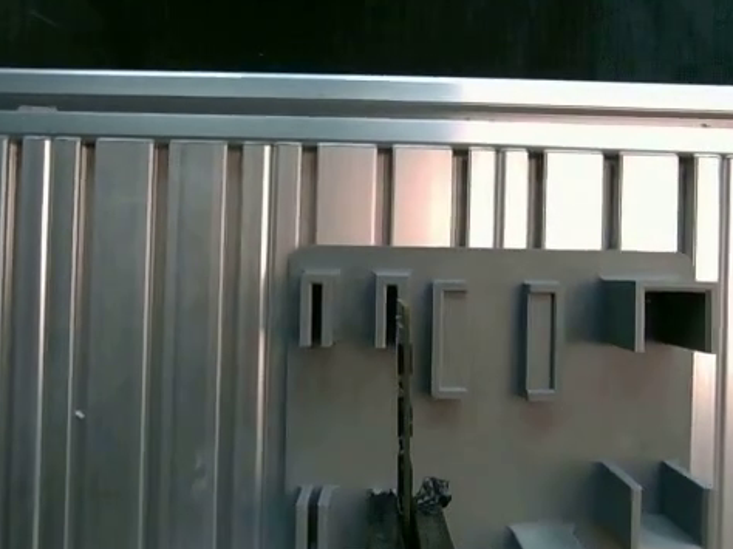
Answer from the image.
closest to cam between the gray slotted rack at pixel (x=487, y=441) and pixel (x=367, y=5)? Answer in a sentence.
The gray slotted rack at pixel (x=487, y=441) and pixel (x=367, y=5) differ in depth, and the closer of them is the gray slotted rack at pixel (x=487, y=441).
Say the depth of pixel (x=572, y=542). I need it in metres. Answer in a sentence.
The camera is separated from pixel (x=572, y=542) by 0.300 m.
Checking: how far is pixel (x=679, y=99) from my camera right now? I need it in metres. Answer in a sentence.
The z-distance from the camera to pixel (x=679, y=99) is 0.319 m.
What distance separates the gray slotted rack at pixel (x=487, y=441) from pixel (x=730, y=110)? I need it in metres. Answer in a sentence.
The gray slotted rack at pixel (x=487, y=441) and pixel (x=730, y=110) are 0.215 m apart.
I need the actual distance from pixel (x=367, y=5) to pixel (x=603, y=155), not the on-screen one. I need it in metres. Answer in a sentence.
Pixel (x=367, y=5) and pixel (x=603, y=155) sit about 0.895 m from each other.
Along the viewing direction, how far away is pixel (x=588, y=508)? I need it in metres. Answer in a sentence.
Measured from the camera, pixel (x=588, y=508) is 0.316 m away.
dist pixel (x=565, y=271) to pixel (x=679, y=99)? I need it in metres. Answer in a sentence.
Measured point to point, pixel (x=565, y=271) and pixel (x=679, y=99) are 0.110 m apart.
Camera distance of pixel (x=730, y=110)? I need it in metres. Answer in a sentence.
In camera coordinates, pixel (x=730, y=110) has a depth of 0.318 m.
